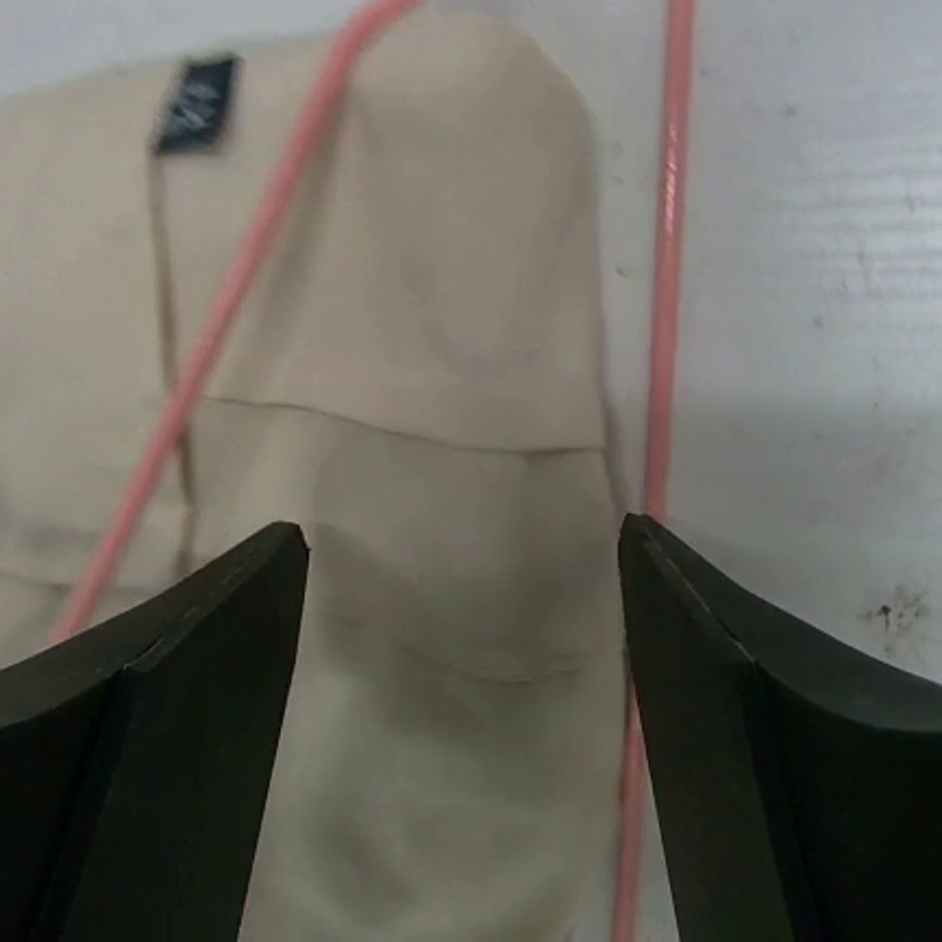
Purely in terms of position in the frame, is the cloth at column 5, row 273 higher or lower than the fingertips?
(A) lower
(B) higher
(B) higher
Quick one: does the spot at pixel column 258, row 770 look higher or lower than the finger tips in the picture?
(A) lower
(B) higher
(A) lower
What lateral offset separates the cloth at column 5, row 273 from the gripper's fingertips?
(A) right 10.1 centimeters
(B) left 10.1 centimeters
(B) left 10.1 centimeters
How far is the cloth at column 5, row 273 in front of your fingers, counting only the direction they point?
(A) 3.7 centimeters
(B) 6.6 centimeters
(B) 6.6 centimeters
